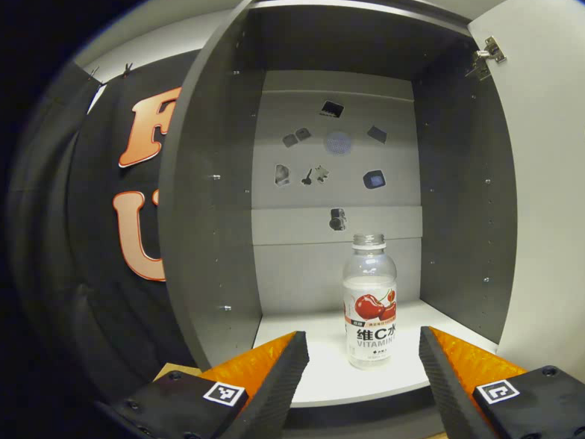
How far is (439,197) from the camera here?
1.253 ft

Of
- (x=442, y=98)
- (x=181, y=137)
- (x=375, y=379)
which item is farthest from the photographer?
(x=442, y=98)

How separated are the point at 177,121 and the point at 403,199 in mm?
450

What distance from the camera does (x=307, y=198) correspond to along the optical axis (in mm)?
472

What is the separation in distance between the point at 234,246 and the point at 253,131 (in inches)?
10.40

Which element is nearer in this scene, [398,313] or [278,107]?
[398,313]

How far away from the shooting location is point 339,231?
1.513 ft

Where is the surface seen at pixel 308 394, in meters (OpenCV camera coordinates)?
(-0.001, 0.221, 0.201)

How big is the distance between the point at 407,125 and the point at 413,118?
0.102ft

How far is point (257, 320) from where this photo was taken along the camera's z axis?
415 mm

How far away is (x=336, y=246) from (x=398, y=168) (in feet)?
0.762

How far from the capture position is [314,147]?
475 mm

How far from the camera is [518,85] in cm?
13.6

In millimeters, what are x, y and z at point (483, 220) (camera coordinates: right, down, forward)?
(266, 0, 257)

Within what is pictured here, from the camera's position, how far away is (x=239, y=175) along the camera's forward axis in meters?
0.373

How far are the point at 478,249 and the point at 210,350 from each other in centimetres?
37.4

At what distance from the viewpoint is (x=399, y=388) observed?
18.3 centimetres

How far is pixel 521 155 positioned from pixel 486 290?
22.1 cm

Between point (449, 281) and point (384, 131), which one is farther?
point (384, 131)

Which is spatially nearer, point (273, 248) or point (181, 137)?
point (181, 137)

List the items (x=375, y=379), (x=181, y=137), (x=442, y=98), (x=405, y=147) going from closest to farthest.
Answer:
(x=181, y=137), (x=375, y=379), (x=442, y=98), (x=405, y=147)

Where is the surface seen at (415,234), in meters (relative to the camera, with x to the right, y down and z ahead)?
(0.258, 0.037, 0.455)

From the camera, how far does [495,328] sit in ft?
0.674
